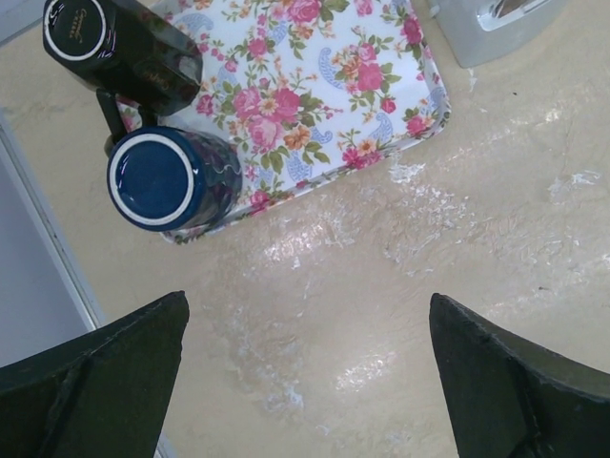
From the camera's viewpoint, the closer of the spot at <256, 397> and the spot at <528, 298> is the spot at <528, 298>.
From the camera's viewpoint, the closer of the spot at <142, 48> and the spot at <168, 322> is the spot at <168, 322>.
From the lens, the spot at <461, 104> is about 36.1 cm away.
From where the picture was taken, the spot at <223, 310> is about 42.5 cm away.
Along the camera's viewing axis, the spot at <415, 214> is 37.9 cm out.
The spot at <142, 48> lies at a distance from the spot at <223, 310> of about 24.8 cm.
As the crow flies, the spot at <415, 214> to the spot at <256, 397> is 24.9 cm.
